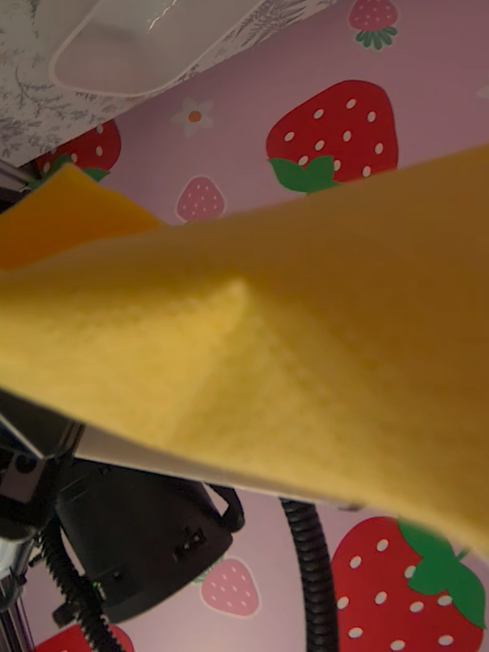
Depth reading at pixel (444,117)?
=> 70.3 cm
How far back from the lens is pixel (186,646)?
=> 73.7 cm
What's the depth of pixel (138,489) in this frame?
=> 23.0 cm
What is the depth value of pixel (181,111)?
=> 72.9 cm
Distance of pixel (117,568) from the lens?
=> 22.2 cm
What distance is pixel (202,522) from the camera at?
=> 24.0 cm
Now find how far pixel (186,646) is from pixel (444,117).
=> 74.6 cm
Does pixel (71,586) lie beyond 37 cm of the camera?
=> no
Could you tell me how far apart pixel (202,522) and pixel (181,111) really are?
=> 63.6 cm
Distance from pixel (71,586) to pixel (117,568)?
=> 2.0 cm
